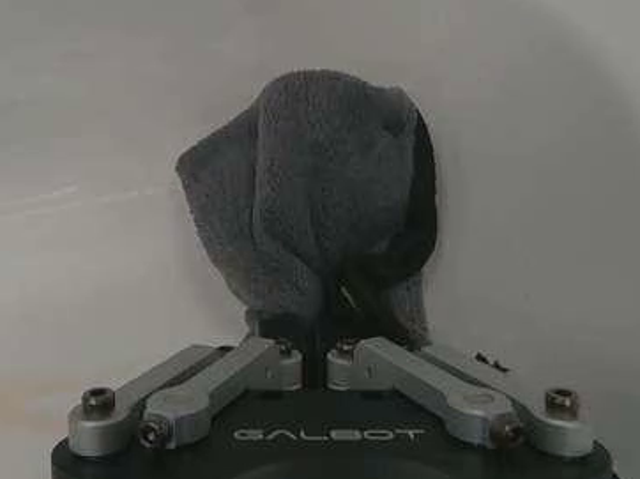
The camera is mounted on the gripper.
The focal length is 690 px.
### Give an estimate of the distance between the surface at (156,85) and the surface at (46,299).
10.7 cm

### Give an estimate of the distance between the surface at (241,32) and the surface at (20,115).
9.9 cm

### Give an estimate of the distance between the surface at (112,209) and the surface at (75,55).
7.2 cm

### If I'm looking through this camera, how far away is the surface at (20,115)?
26.6 cm

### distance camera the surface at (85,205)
29.3 cm

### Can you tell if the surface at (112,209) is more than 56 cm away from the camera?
No

